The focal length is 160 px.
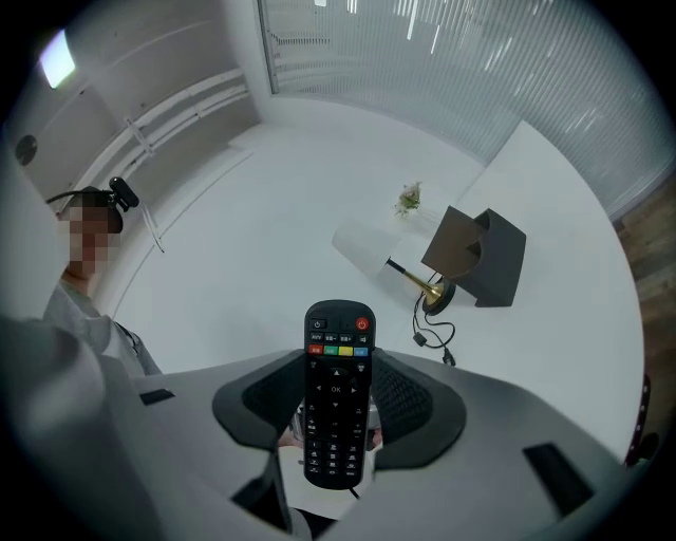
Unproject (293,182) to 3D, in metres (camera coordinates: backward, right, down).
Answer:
(-0.820, -0.262, -0.505)

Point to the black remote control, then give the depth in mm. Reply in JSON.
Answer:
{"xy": [336, 366], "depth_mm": 95}

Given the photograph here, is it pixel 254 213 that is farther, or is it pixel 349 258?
pixel 254 213

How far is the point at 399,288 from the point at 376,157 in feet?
2.87

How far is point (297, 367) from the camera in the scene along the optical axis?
0.275ft

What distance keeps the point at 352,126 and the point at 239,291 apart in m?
1.19

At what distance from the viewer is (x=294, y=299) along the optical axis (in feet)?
1.97

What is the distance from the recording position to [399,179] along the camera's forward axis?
84.7cm

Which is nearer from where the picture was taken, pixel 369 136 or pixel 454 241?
pixel 454 241

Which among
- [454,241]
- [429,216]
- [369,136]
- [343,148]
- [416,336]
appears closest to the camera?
[454,241]

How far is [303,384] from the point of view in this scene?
0.295 ft

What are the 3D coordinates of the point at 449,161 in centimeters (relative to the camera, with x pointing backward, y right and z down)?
(-67.7, 61.4, -61.2)

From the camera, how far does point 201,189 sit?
82.6cm

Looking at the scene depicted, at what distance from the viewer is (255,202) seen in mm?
770

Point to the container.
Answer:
(480,255)

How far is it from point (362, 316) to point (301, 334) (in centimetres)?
52.3

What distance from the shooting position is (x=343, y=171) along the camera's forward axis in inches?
33.59

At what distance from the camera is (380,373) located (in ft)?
0.26

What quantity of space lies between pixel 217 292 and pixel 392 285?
75.6 centimetres
